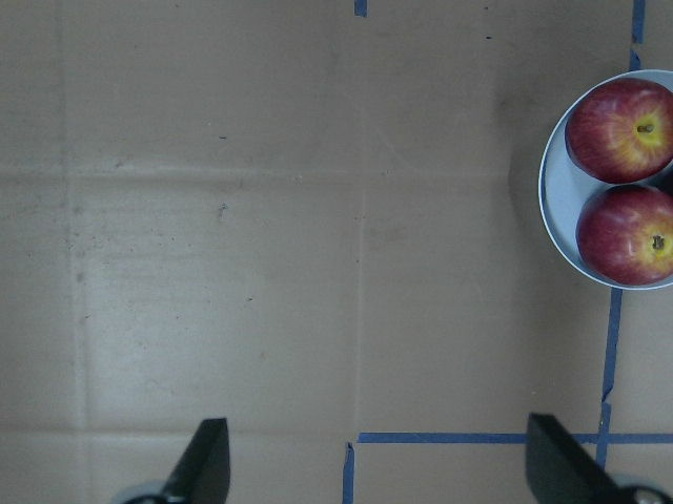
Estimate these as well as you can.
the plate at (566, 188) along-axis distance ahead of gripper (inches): 10.6
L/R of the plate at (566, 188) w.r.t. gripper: right
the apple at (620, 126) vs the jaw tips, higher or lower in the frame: higher
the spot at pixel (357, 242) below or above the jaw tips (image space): above
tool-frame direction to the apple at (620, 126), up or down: up
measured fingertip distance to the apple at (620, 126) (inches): 12.2
